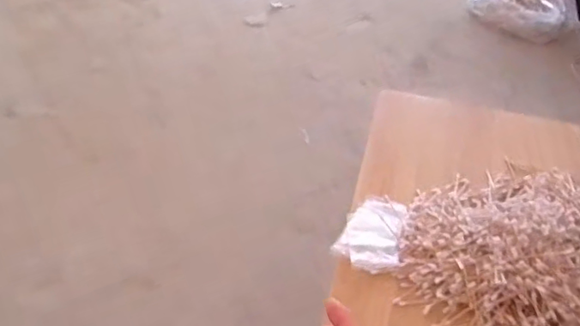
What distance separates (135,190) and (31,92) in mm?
721

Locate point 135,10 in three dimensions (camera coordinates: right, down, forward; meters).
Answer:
(-0.674, -0.663, 2.471)

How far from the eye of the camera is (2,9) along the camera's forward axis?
94.42 inches

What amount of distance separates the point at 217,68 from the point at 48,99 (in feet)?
2.02

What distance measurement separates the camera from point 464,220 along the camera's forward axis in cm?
79.9

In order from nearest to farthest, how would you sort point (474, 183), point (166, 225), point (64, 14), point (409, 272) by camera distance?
point (409, 272) < point (474, 183) < point (166, 225) < point (64, 14)

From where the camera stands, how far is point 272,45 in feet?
7.72

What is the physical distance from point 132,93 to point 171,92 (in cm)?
14.0

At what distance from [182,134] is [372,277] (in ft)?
3.67

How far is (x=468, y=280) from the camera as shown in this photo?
73.9 cm

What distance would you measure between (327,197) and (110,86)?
3.082 ft

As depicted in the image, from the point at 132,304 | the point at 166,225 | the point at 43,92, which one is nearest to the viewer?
the point at 132,304

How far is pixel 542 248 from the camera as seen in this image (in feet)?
2.43

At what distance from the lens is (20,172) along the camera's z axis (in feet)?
5.20

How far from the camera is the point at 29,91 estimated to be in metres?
2.01

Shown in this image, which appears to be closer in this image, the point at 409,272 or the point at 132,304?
the point at 409,272

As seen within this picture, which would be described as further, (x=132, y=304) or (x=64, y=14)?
(x=64, y=14)

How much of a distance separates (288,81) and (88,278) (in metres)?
1.06

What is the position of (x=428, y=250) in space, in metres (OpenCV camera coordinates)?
(0.190, 0.120, 0.778)

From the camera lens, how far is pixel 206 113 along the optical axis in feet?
6.11

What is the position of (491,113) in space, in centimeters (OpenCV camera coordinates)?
(38.6, -9.5, 109.1)

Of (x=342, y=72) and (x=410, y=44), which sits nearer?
(x=342, y=72)

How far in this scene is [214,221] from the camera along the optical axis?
5.105ft
